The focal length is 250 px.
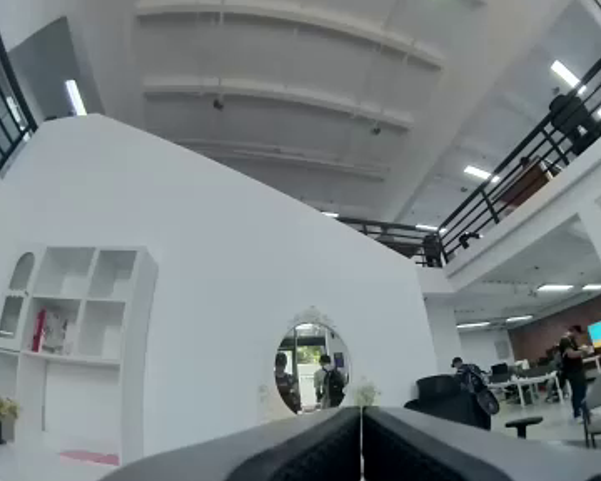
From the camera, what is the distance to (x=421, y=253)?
4.422 metres

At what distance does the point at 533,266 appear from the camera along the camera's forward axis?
3360mm

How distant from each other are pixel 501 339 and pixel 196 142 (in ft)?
30.385

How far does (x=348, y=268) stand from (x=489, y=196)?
326.2cm

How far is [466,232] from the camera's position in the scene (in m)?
3.829

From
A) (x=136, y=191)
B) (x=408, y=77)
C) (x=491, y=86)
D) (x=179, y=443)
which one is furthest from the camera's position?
(x=408, y=77)

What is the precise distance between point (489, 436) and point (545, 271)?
19.384ft

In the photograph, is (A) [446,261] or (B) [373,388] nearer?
(B) [373,388]

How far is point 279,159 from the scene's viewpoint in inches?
234.68

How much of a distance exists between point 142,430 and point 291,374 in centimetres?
89.3

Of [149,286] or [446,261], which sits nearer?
[149,286]

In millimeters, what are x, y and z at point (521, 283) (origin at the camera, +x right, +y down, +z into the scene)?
(4589, 772, 3929)

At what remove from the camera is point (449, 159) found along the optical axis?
487.3cm

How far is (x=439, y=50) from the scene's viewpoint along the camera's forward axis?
399.8 cm

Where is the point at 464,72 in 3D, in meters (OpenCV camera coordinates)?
(2.934, -3.400, 3.811)

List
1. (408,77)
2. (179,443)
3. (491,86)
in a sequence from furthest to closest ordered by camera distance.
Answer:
(408,77)
(491,86)
(179,443)

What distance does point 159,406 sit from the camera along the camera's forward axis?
3.787 feet

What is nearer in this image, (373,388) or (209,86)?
(373,388)

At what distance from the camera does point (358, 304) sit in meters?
1.647

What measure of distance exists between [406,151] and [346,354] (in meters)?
5.636

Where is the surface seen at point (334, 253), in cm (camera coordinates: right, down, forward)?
(25.2, 9.1, 186.6)

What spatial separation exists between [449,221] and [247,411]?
14.595 ft

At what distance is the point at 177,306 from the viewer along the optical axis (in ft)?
4.845
